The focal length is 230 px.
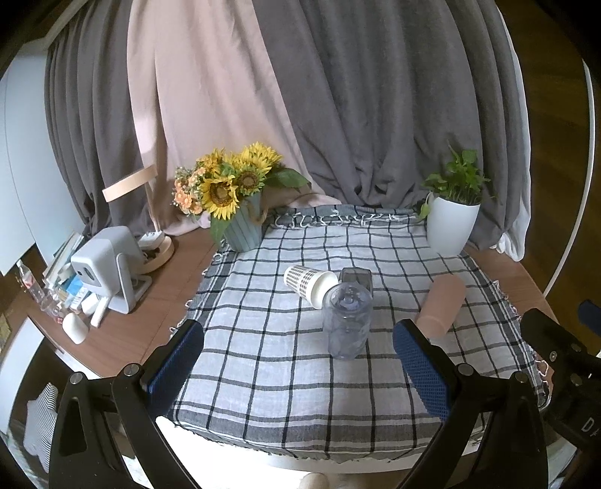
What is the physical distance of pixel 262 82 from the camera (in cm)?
56.0

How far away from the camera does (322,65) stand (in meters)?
0.482

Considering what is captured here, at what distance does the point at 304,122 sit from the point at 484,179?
50.9 cm

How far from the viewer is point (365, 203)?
66.5 centimetres

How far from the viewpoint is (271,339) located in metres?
0.380

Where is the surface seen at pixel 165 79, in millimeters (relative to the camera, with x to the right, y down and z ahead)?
(-485, -642, 561)

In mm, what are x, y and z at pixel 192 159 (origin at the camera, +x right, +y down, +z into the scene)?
(-375, -335, 713)

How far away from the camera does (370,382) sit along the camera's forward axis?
0.288 m

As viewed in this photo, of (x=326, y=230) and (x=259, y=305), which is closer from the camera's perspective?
(x=259, y=305)

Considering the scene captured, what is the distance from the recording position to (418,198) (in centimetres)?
61.3

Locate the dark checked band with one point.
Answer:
(309, 283)

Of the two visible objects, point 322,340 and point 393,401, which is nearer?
point 393,401

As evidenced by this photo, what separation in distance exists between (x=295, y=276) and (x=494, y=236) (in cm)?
56.9

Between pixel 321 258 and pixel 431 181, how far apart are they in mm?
332

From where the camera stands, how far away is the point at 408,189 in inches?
23.66

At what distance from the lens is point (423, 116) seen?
19.23 inches

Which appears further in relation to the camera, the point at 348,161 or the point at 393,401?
the point at 348,161

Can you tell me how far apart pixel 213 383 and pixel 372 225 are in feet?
1.844

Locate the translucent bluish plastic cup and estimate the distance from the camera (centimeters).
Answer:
[347,320], 28.4 centimeters

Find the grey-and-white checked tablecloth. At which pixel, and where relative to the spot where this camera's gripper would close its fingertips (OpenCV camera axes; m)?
(262, 376), offset (-0.053, 0.156, 0.189)
